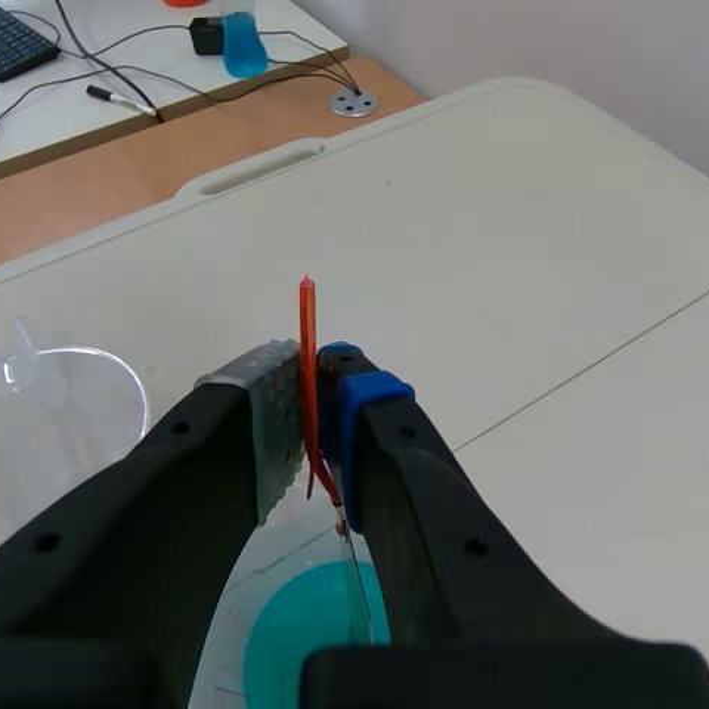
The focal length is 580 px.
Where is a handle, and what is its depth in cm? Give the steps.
Pixel: (297, 151)
Opposite edges: (181, 196), (324, 141)
Apparent span = sqrt((324 - 181)^2 + (196 - 141)^2) = 153 px
Physical span ≈ 12.3 cm
Depth = focal length * physical span / apparent span = 580 * 12.3 / 153 = 46.6 cm
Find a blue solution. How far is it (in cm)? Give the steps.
Pixel: (245, 55)
Opposite edges: (224, 49), (260, 40)
Apparent span = sqrt((260 - 224)^2 + (49 - 40)^2) = 37 px
Physical span ≈ 5.8 cm
Depth = focal length * physical span / apparent span = 580 * 5.8 / 37 = 90.9 cm
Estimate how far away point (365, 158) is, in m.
0.439
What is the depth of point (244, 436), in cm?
10.0
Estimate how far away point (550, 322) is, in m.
0.351
